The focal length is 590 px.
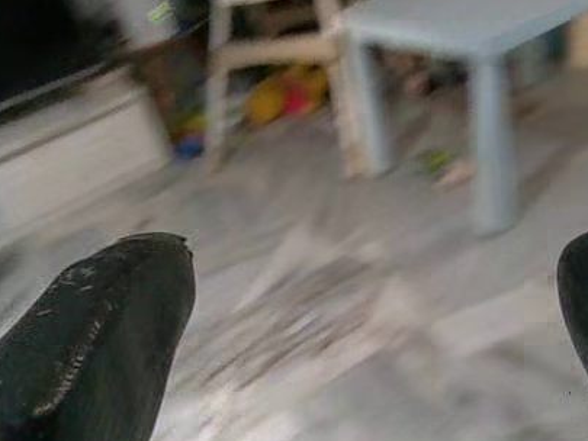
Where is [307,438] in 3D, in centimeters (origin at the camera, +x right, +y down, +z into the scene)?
(2.3, 38.0, 102.4)

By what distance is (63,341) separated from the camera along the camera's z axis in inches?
2.65

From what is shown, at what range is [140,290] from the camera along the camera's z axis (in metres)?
0.082

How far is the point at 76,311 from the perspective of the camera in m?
0.072

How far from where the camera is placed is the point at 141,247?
0.089m

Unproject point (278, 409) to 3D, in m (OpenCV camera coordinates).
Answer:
(-0.029, 0.349, 1.091)

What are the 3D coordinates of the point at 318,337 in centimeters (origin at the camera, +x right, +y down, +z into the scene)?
(5.2, 24.0, 121.6)

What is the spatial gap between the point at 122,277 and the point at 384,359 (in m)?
1.092

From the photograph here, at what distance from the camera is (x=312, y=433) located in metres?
1.029

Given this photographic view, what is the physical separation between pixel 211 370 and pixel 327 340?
9.63 inches

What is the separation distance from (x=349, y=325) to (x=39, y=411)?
46.49 inches

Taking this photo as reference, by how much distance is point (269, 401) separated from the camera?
111.6cm

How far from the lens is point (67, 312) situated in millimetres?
72

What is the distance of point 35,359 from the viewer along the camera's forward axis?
6.5 centimetres

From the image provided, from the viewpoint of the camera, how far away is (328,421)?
1.039 m
